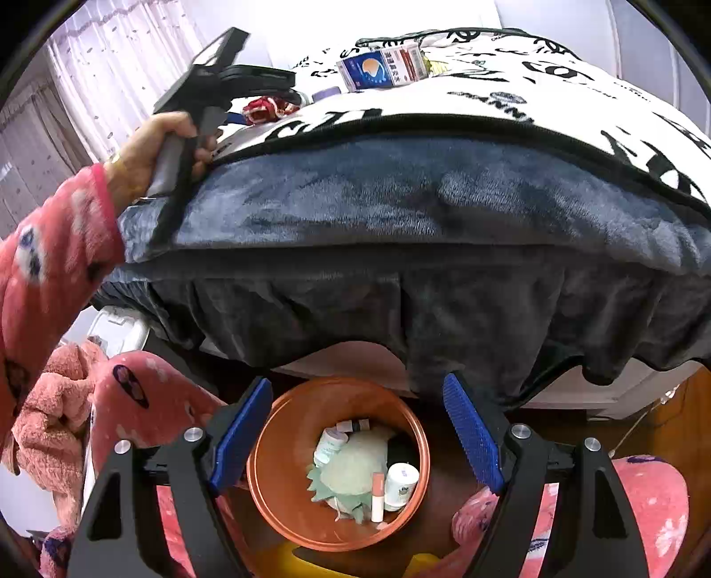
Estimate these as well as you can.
Prompt: Distance of the dark bedspread at (399, 249) from the lens? I need it in cm. No need to be exact. Return JSON.
Response: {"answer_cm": 16}

Prompt: How far back from the lens is the spot at pixel (502, 302)? I need it in cm. No need to be exact. Return JSON.
Response: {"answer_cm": 16}

Prompt: How far away does the spot at pixel (366, 340) sit from the point where this was shot? I need it in cm. No need to be exact. Return JSON.
Response: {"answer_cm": 32}

Prompt: How far apart, point to point, are the dark bedspread at (399, 249) and the orange bin at (284, 502)? I need it in cm. No need to be exact. Return JSON.
Response: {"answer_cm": 37}

Prompt: Guess how far the spot at pixel (267, 206) is from the lens. I need it in cm. No need to be exact. Return JSON.
Response: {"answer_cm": 17}

